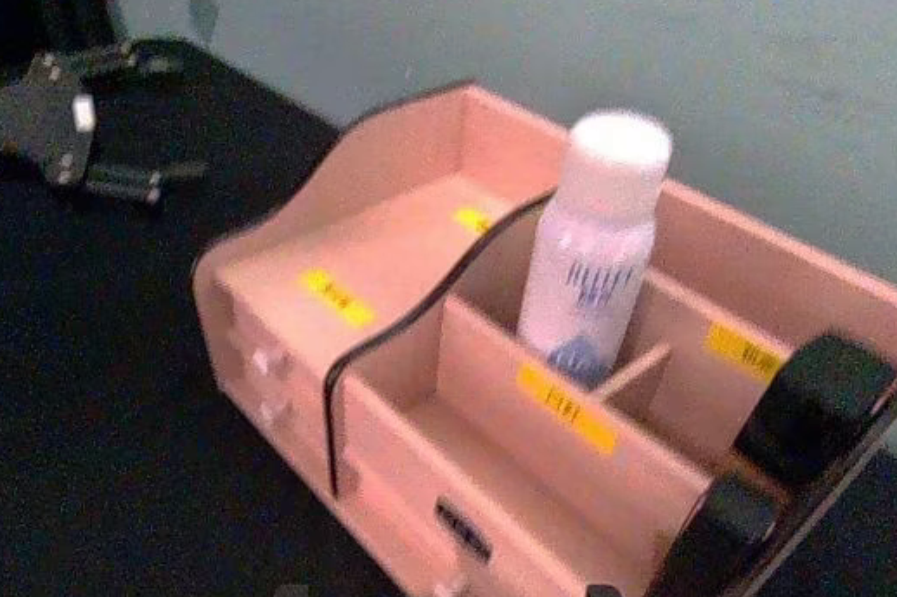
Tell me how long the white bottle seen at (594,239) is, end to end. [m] 0.099
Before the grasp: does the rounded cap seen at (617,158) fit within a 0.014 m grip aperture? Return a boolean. False
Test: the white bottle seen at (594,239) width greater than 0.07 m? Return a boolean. False
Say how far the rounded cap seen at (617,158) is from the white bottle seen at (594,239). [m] 0.029
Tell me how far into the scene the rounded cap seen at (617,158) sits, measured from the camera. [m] 0.222
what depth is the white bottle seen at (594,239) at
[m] 0.240
